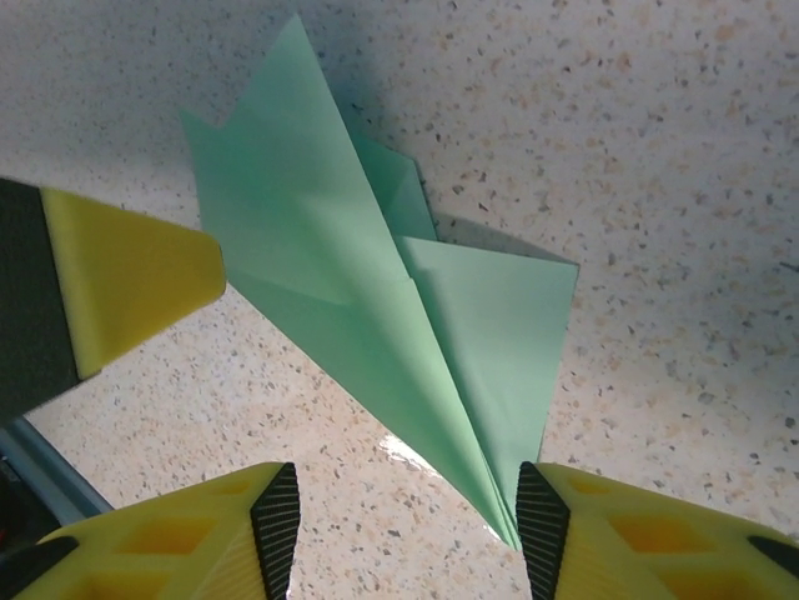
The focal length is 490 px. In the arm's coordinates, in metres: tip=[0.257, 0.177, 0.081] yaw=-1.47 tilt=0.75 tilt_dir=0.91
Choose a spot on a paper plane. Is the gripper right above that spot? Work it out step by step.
Paper plane: pixel (400, 325)
Going straight down, the gripper lands at: (540, 418)
Offset right in the image ≈ -0.052 m
Offset up in the image ≈ 0.029 m
Image right, in the arm's axes = (cos(yaw), sin(yaw)) = (cos(-1.47), sin(-1.47)) = (0.101, -0.995)
Image up, in the arm's axes = (-sin(yaw), cos(yaw)) = (0.995, 0.101)
Move = offset right * image right + offset up * image up = -0.052 * (0.101, -0.995) + 0.029 * (0.995, 0.101) = (0.024, 0.055) m
Goal = tip + move = (0.257, 0.177) + (0.024, 0.055) = (0.281, 0.232) m
Length of the move = sqrt(0.024^2 + 0.055^2) = 0.060 m
Lined up (within 0.02 m)? 0.060 >= 0.02, so no
